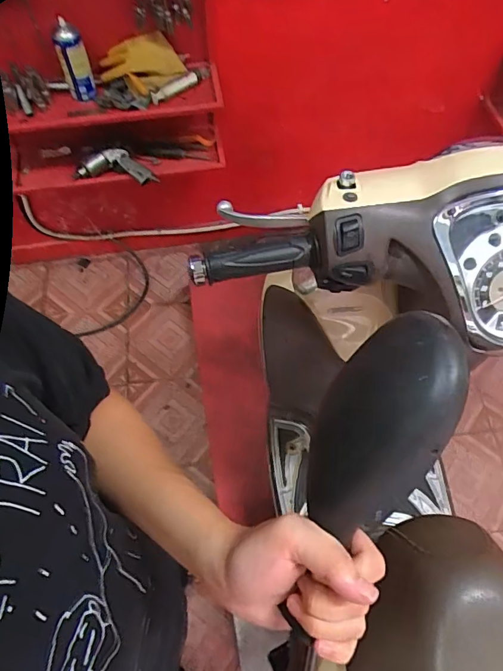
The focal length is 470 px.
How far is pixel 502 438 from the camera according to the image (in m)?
1.50

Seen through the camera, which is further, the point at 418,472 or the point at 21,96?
the point at 21,96

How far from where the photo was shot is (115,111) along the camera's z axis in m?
1.13

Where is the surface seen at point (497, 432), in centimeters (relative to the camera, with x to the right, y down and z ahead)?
(78.2, 30.7, 150.6)

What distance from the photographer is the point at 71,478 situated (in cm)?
30.4

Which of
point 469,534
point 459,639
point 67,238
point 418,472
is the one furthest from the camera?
point 67,238

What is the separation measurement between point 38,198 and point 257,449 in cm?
109.4

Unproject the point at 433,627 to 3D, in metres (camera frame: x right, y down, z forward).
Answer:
(0.218, 0.350, 0.568)

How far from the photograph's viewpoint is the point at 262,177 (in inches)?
66.14

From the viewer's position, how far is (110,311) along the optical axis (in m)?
1.70

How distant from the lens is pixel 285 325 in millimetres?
764

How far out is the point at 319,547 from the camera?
0.28m

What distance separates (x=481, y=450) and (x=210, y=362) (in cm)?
88.2

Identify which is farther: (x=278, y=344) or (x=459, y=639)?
(x=278, y=344)

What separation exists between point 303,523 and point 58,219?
62.50 inches

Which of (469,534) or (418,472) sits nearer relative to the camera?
(418,472)

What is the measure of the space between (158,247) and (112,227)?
16.9 cm

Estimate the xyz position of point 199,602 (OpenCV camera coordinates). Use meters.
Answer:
(-0.146, 0.749, 1.332)

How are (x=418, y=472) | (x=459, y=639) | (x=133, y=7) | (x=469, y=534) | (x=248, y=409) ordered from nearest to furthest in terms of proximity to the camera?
(x=418, y=472), (x=459, y=639), (x=469, y=534), (x=133, y=7), (x=248, y=409)

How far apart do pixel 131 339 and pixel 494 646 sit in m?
1.34

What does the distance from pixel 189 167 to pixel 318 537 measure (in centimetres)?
120.9

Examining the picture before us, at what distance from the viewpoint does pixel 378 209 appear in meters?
0.46

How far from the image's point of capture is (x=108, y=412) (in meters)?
0.45
